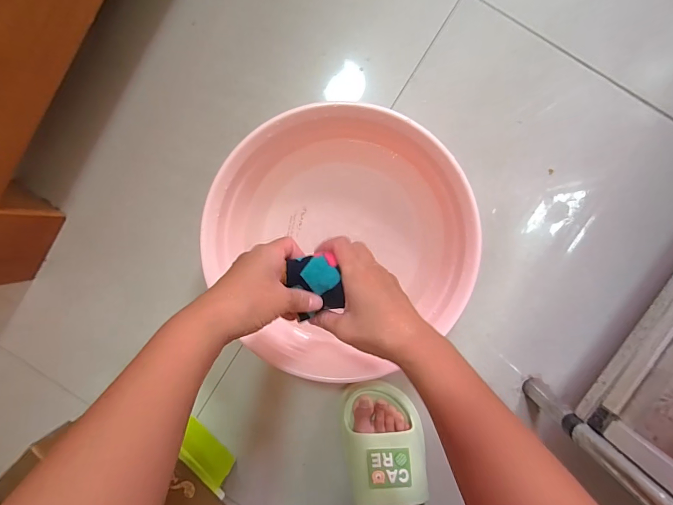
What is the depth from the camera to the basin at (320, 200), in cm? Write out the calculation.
Edges: (199, 241), (482, 241)
Physical size across the view ≈ 36.3 cm
Apparent size = 482 − 199 = 283 px
Focal length ≈ 370 px
Distance from the camera = focal length × physical size ÷ apparent size = 370 × 36.3 ÷ 283 = 47.5 cm
